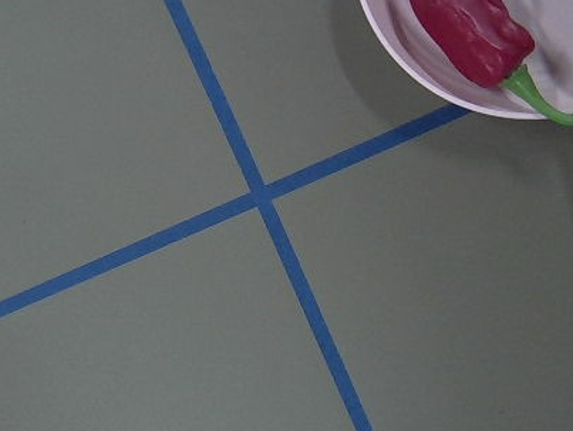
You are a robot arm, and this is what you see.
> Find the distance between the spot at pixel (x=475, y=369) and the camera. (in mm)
426
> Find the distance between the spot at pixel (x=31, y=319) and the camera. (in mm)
439
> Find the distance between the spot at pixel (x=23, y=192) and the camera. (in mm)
428
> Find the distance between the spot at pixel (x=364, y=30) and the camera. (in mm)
402
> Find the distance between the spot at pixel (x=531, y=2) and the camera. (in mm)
389
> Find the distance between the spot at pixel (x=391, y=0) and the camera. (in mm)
389
